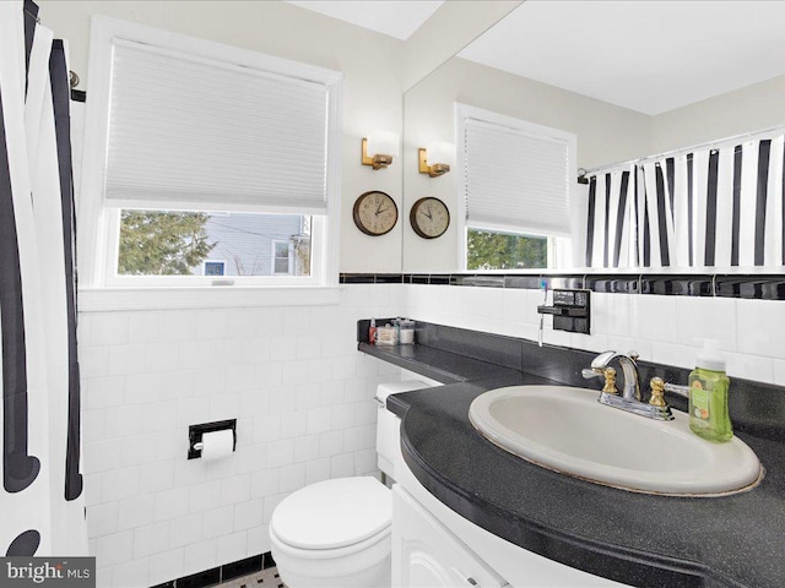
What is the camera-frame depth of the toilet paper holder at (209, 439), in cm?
168.4
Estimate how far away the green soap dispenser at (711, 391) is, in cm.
80.5
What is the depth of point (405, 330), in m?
2.023
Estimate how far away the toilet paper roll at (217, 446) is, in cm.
165.0
